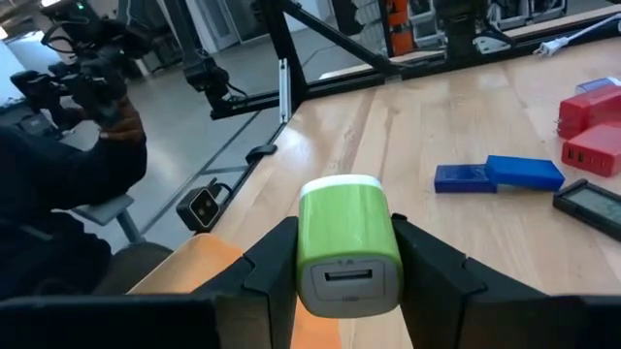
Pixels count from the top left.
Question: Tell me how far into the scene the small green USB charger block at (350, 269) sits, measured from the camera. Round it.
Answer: The small green USB charger block at (350, 269) sits about 8 centimetres away.

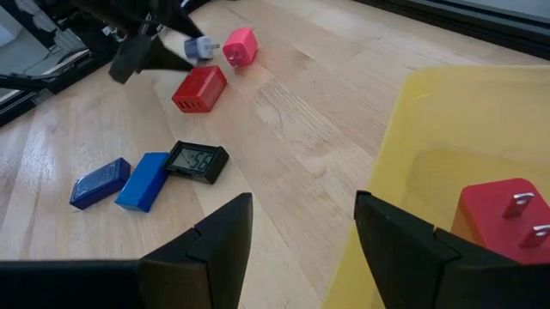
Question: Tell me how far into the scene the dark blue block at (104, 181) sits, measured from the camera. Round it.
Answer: The dark blue block at (104, 181) sits about 29 centimetres away.

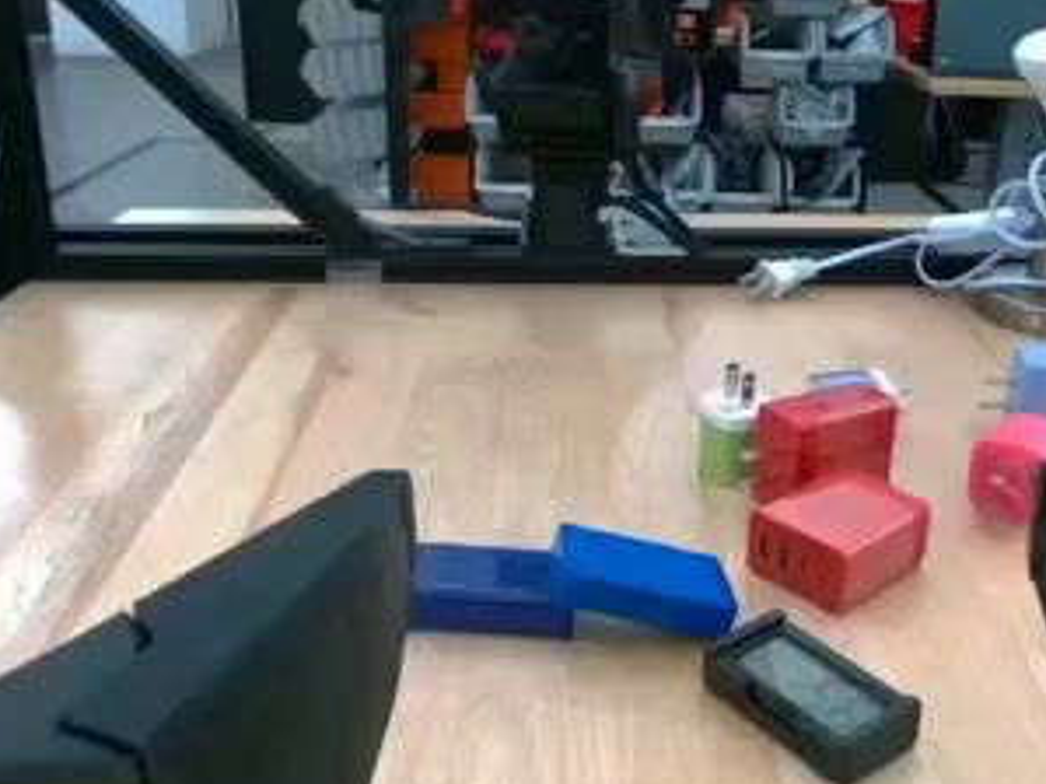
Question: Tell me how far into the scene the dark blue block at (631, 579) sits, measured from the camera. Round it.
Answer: The dark blue block at (631, 579) sits about 38 centimetres away.

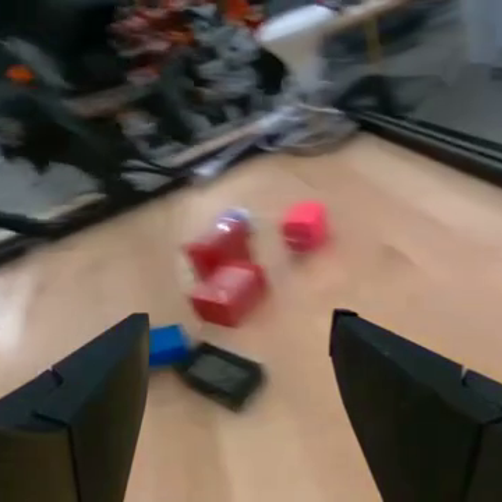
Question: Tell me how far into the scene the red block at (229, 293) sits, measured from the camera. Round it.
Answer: The red block at (229, 293) sits about 37 centimetres away.

